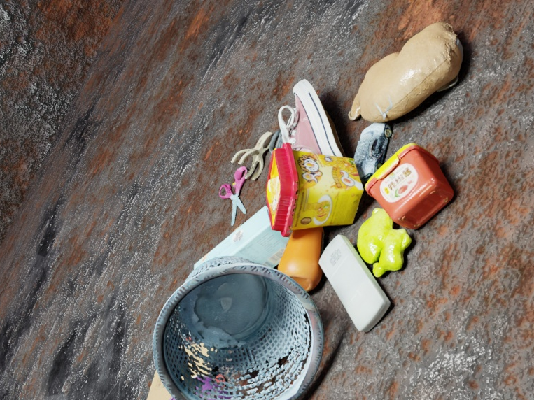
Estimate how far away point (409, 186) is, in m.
0.804
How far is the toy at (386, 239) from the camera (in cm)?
87.9
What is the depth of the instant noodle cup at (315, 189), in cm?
95.5
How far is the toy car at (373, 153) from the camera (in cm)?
98.3
